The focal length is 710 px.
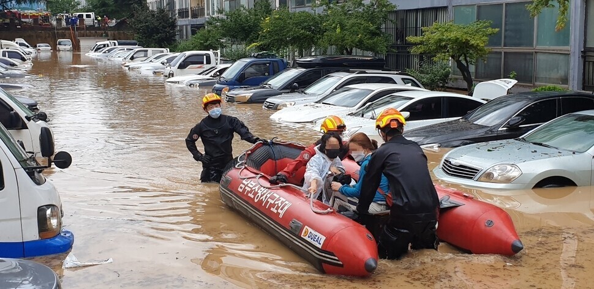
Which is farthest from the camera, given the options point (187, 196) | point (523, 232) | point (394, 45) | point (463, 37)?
point (394, 45)

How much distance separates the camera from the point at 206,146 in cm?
1017

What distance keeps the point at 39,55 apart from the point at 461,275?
71750 millimetres

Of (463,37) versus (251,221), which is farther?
(463,37)

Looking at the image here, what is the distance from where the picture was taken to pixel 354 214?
7.13 metres

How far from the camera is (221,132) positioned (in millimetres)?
10031

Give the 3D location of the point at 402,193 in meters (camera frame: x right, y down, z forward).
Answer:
(0.97, 0.45, 6.48)

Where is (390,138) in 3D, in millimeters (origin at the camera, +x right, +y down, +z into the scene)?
(874, -54, 6625)

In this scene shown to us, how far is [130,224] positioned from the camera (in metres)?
8.81

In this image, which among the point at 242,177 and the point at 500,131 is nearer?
the point at 242,177

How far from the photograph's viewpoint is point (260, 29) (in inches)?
1351

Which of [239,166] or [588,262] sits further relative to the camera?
[239,166]

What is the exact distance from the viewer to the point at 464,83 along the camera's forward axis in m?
25.2

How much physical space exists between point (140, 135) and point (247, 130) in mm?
7351

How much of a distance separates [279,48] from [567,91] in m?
17.3

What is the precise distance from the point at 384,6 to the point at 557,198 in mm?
19358

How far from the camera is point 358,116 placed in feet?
49.3

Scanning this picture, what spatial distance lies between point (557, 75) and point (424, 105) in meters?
8.15

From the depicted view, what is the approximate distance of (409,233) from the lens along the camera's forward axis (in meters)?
6.63

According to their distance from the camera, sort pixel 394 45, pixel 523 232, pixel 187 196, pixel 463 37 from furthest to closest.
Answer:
1. pixel 394 45
2. pixel 463 37
3. pixel 187 196
4. pixel 523 232

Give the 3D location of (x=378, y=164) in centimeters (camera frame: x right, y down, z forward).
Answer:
(75, 18, 651)

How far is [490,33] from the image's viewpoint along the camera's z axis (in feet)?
69.0

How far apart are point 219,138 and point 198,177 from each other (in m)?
1.88
